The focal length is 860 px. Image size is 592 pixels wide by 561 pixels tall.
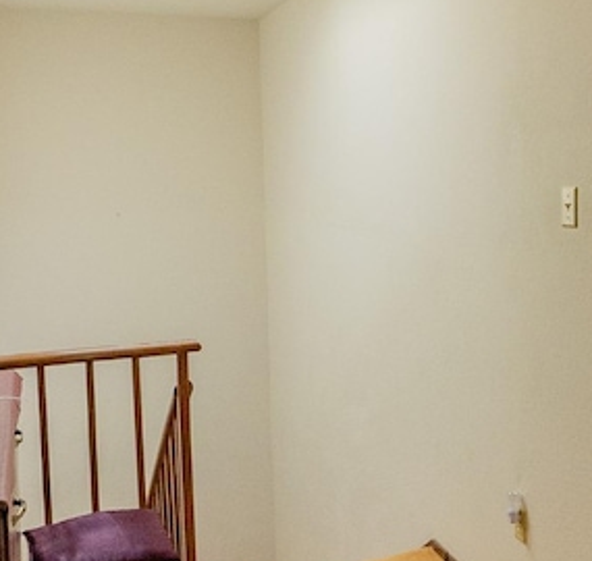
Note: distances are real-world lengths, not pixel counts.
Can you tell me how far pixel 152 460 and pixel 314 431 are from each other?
111cm

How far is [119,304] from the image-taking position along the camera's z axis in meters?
4.95

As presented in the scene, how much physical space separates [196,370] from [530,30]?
129 inches

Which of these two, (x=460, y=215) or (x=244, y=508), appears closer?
(x=460, y=215)

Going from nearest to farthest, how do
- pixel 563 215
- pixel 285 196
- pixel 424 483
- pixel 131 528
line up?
pixel 563 215
pixel 131 528
pixel 424 483
pixel 285 196

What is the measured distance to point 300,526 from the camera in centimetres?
480

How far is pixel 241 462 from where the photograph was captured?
17.1 ft

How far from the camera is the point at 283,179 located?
15.5ft

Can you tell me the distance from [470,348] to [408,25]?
119cm

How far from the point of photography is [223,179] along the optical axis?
505 cm

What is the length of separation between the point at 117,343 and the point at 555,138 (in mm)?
3262

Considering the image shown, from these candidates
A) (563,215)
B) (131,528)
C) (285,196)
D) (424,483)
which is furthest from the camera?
(285,196)

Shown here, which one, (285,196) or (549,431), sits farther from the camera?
(285,196)

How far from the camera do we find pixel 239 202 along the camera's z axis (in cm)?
510

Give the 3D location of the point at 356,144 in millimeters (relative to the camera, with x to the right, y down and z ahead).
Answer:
(264, -585, 3668)

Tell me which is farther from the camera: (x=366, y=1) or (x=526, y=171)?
(x=366, y=1)

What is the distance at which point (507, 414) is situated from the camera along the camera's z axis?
2577mm

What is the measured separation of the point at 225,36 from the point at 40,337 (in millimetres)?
1974

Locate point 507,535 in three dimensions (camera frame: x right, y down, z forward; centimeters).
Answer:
(65, 78, 262)

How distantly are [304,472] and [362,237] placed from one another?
1.60 meters

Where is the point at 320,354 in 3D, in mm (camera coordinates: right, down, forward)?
(133, 366, 4318)

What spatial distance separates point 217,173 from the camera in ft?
16.5

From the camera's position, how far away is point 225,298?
5126 millimetres
